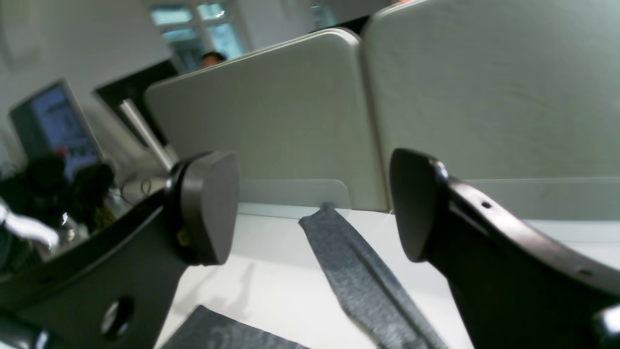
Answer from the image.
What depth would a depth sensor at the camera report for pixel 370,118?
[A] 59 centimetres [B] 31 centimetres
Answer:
[A]
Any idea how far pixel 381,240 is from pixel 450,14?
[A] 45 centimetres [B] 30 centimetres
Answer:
[A]
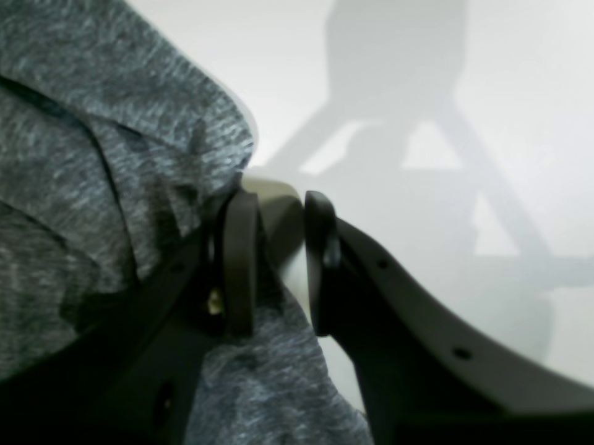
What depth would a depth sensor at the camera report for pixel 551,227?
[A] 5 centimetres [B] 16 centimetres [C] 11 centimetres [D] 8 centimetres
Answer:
[C]
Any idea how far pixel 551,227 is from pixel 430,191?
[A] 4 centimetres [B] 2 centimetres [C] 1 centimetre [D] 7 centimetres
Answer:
[A]
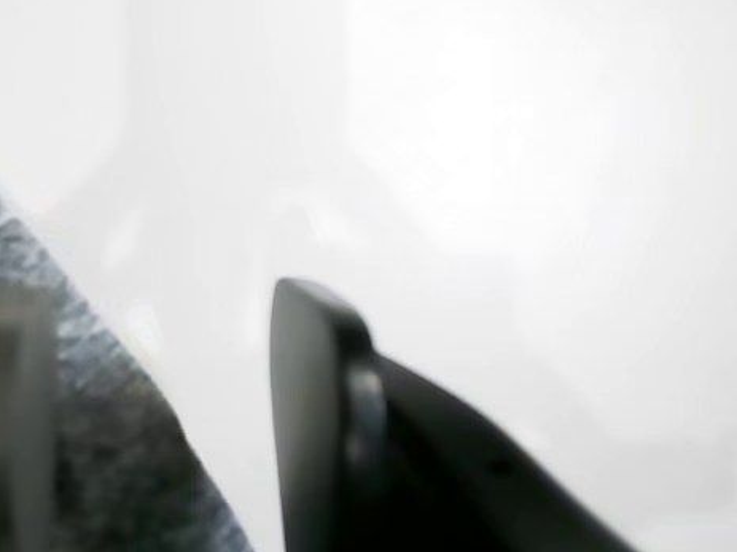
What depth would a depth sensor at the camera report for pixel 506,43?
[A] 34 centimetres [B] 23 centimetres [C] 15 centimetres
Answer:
[C]
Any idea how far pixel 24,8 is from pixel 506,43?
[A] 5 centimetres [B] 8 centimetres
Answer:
[B]
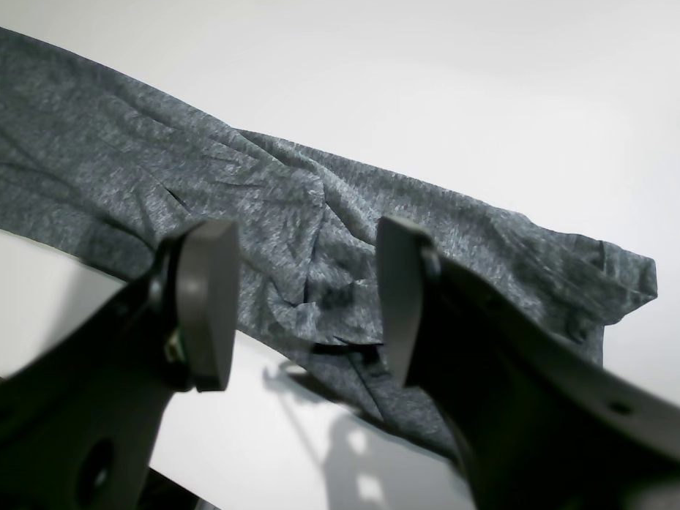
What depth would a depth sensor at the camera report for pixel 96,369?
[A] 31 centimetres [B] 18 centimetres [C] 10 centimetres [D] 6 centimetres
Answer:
[D]
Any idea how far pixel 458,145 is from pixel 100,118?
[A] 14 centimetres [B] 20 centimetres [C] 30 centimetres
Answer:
[C]
